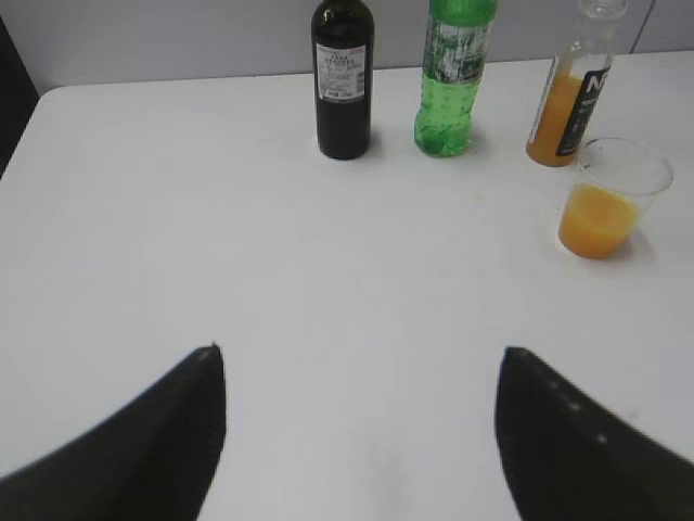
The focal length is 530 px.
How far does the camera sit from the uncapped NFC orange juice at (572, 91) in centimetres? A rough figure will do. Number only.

51

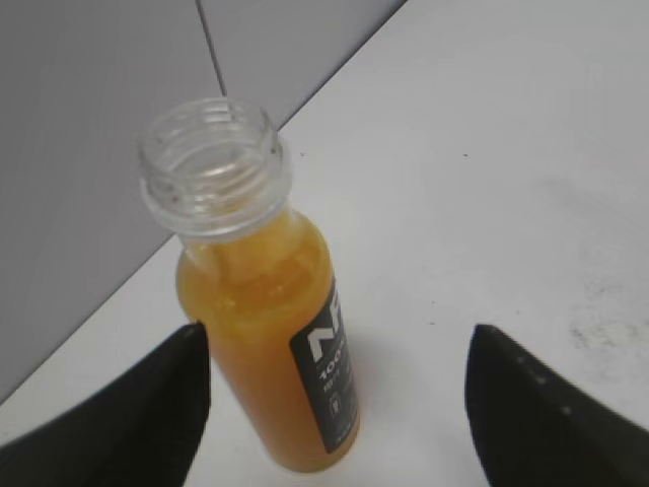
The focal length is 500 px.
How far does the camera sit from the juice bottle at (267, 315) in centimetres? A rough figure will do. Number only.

15

